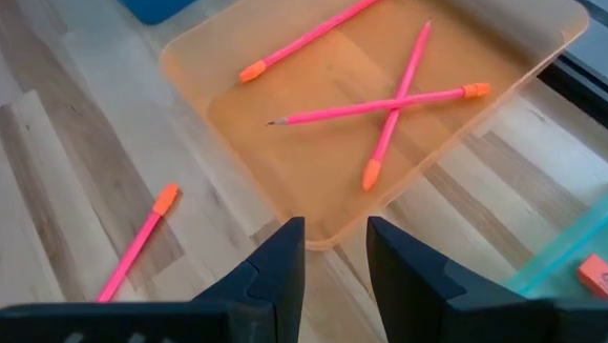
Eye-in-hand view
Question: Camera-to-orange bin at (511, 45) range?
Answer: 29.3cm

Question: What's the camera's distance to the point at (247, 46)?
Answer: 32.9cm

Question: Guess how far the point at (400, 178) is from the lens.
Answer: 26.4cm

